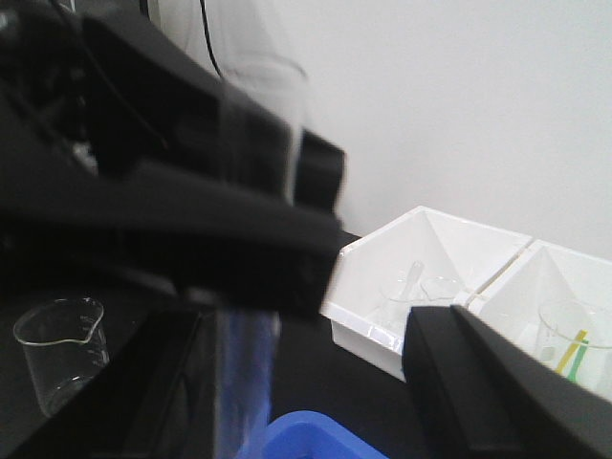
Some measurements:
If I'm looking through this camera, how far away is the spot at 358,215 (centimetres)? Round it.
84 centimetres
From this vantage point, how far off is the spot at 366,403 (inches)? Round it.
19 inches
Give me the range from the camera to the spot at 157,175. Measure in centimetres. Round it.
8 centimetres
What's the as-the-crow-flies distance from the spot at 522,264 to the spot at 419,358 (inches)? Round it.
19 inches
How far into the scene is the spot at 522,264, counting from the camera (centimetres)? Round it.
53 centimetres
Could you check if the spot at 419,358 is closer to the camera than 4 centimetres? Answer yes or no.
no
